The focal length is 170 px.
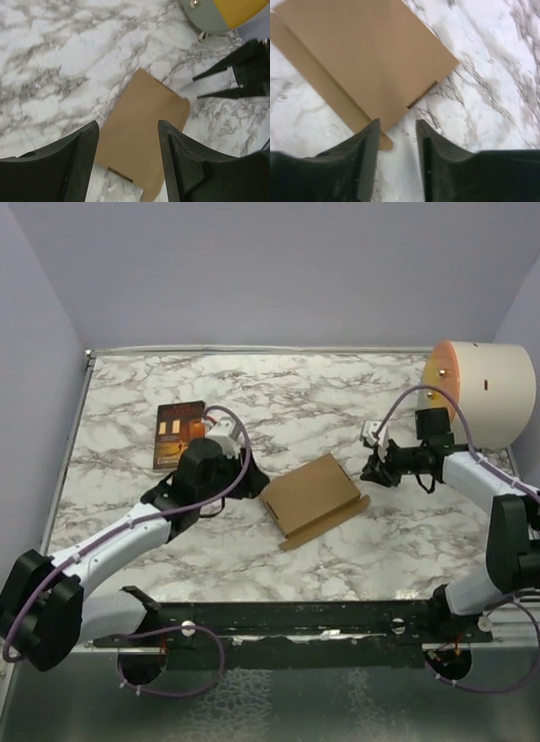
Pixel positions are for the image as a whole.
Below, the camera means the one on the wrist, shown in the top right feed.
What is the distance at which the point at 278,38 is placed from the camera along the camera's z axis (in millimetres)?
224

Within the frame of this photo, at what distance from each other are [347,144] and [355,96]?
4.42 inches

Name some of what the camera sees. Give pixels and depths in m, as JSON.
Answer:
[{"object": "box", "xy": [365, 55], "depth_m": 0.200}]

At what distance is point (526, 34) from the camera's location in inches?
10.36

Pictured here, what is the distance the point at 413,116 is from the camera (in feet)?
0.757

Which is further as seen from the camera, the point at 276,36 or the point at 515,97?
the point at 515,97

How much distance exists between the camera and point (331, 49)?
19.7cm

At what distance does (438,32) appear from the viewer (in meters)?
0.249

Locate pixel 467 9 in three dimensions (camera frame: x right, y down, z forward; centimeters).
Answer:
(9.6, -14.6, 25.8)

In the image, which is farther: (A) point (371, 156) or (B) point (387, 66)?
(B) point (387, 66)

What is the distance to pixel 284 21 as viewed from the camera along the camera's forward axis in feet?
0.646

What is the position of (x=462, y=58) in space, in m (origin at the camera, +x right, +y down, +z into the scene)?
(0.086, -0.065, 0.247)

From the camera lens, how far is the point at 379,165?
219 millimetres

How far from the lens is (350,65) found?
197 mm

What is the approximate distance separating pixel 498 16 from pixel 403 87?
0.201m

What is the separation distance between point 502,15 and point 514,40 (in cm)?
4.4

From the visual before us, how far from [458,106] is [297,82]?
0.735 feet
